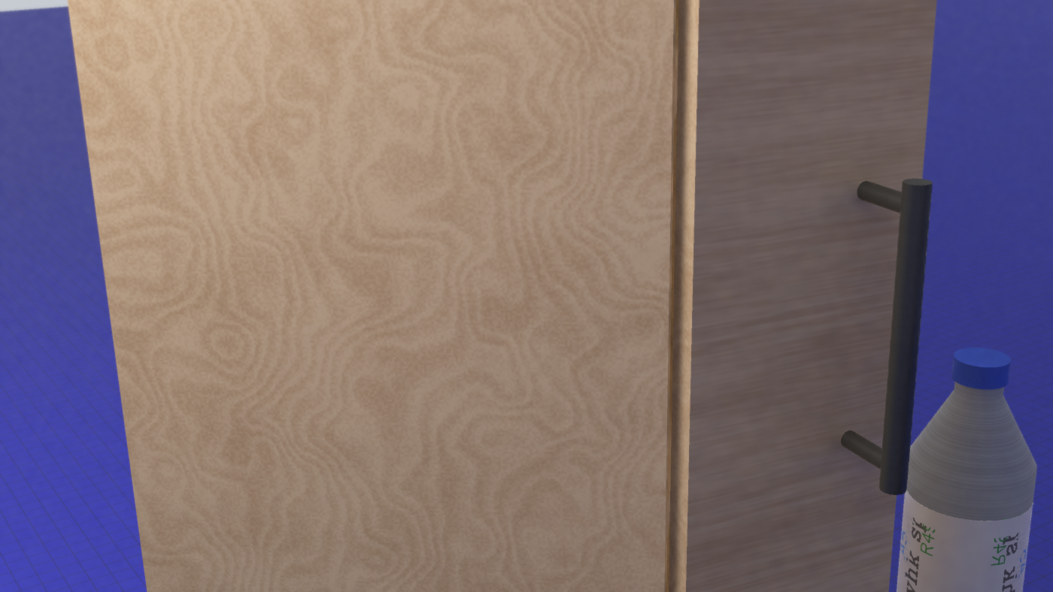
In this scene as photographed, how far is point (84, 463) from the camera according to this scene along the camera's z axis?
42.18 inches

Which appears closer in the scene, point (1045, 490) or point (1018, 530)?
point (1018, 530)

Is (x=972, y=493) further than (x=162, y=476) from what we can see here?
Yes

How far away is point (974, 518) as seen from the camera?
2.304 feet

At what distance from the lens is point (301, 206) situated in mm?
510

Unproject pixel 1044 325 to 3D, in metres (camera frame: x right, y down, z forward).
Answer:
(0.541, 0.031, 1.334)

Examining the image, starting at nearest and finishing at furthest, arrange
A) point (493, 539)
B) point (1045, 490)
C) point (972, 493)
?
point (493, 539), point (972, 493), point (1045, 490)

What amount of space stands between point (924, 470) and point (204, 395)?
1.317ft

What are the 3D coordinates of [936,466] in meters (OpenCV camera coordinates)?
(0.228, 0.095, 0.709)

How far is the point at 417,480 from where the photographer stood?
0.542m

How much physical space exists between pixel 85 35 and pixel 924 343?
989mm

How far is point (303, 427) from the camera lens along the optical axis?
1.781 feet

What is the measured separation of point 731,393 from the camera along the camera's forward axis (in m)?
0.515

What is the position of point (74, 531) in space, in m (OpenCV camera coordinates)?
(-0.341, 0.178, 0.962)

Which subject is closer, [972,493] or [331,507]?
[331,507]

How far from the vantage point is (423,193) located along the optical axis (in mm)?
500

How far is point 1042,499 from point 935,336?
351 millimetres

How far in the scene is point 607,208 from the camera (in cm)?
49.0

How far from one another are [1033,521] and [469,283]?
2.023ft

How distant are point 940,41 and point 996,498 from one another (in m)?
2.863

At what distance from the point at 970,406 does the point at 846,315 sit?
0.216 metres

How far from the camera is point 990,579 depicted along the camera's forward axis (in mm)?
714

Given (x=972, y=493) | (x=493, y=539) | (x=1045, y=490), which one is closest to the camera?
(x=493, y=539)
